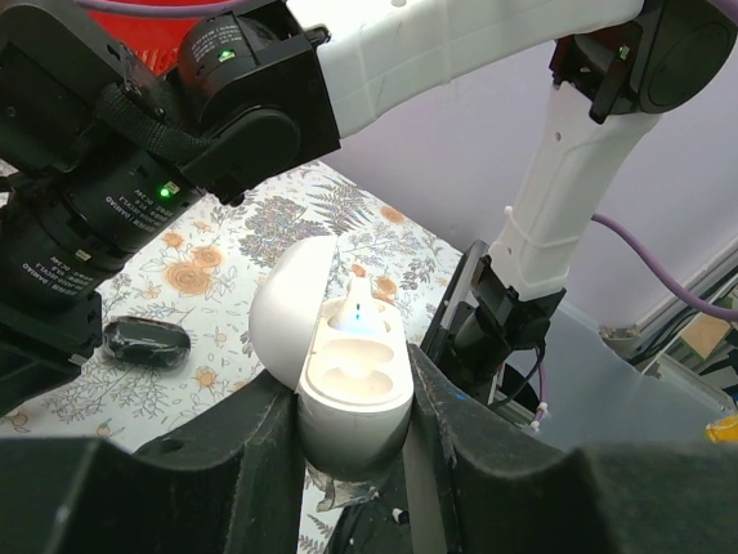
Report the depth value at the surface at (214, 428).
I'd say 8.0 centimetres.

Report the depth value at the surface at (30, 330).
I'd say 25.5 centimetres.

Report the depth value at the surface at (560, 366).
I'd say 67.9 centimetres.

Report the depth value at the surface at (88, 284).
I'd say 26.4 centimetres.

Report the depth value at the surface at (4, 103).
I'd say 19.6 centimetres.

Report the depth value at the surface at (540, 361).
I'd say 57.4 centimetres.

